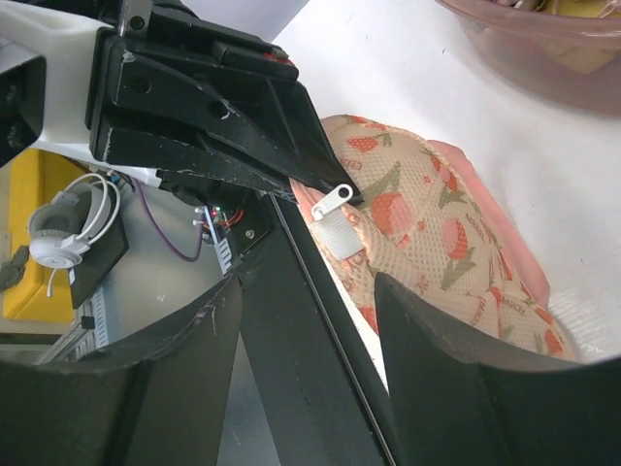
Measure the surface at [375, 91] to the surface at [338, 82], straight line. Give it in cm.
7.5 centimeters.
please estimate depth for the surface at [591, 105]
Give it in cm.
35.0 centimeters.
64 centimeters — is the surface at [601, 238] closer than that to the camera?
Yes.
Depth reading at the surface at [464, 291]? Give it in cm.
20.3 centimeters.
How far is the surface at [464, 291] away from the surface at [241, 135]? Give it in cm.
14.1 centimeters.
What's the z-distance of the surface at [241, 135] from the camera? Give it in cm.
17.9 centimeters.
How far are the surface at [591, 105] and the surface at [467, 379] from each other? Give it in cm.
40.0 centimeters.
